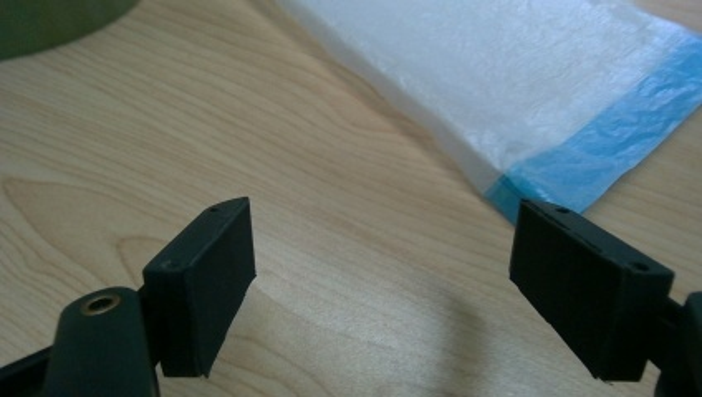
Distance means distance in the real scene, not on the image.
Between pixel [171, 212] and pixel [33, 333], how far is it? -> 5.1 centimetres
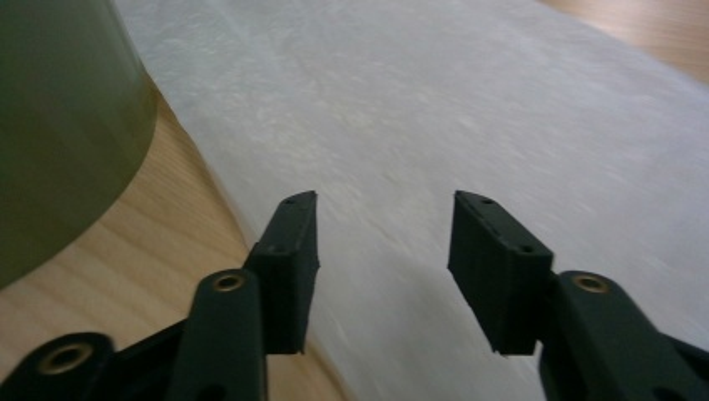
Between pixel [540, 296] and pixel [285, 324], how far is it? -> 5.1 centimetres
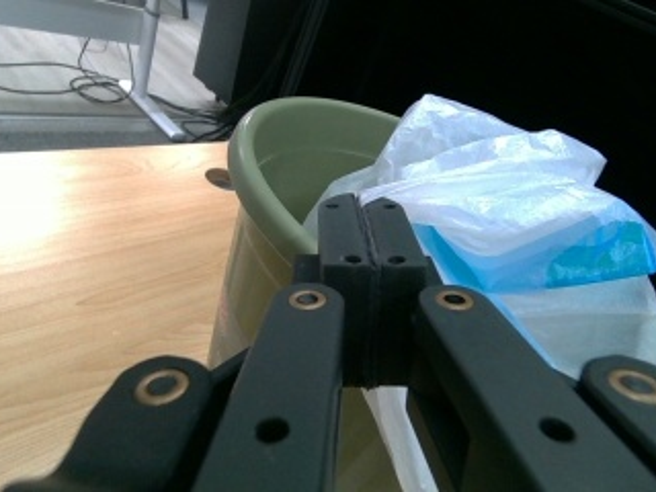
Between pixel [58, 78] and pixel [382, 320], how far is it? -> 226.4 centimetres
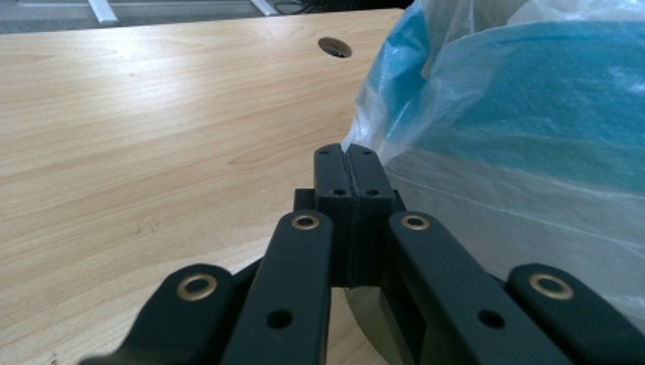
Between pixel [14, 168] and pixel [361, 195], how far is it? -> 25.3 centimetres
